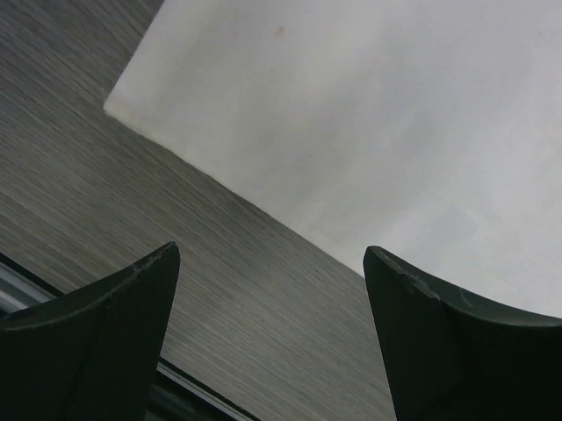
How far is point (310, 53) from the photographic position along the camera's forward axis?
6.79 inches

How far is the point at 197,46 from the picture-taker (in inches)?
6.59

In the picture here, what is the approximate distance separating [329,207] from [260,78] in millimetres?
79

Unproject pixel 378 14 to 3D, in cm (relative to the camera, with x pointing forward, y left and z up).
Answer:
(17.0, -4.8, 9.8)

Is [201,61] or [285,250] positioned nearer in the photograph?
[201,61]

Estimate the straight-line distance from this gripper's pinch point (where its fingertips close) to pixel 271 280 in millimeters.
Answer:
65

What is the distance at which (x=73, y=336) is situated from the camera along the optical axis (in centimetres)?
7.1

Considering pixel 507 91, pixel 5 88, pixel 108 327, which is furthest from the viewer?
pixel 507 91

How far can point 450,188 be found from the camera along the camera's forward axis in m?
0.201

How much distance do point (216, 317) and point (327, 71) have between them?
157 mm

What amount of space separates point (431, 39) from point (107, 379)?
0.654ft

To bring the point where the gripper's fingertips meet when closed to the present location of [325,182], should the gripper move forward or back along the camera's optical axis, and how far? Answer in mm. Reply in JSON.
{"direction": "forward", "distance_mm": 45}

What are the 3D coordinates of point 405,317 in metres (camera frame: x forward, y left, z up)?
(0.106, -0.038, -0.033)

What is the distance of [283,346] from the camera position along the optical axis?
226 millimetres

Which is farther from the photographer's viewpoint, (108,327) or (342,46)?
(342,46)

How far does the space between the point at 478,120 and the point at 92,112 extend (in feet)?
0.674

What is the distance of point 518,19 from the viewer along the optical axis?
176 millimetres

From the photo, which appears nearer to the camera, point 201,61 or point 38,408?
point 38,408

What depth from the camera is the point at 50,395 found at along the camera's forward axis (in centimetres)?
6.5

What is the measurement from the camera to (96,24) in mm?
161

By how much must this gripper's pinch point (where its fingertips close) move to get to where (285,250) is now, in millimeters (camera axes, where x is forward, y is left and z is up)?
(56, -6, -4)

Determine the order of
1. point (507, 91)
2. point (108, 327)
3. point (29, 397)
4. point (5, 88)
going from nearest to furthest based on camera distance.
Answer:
point (29, 397) < point (108, 327) < point (5, 88) < point (507, 91)

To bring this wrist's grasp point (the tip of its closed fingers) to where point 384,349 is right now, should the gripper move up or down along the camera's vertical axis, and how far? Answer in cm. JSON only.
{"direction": "down", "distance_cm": 3.2}

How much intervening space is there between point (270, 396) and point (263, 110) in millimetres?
190

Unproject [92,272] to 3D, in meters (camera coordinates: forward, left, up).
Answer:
(0.199, 0.110, -0.035)

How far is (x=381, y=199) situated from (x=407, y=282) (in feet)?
0.334

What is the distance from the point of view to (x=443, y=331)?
0.083 meters
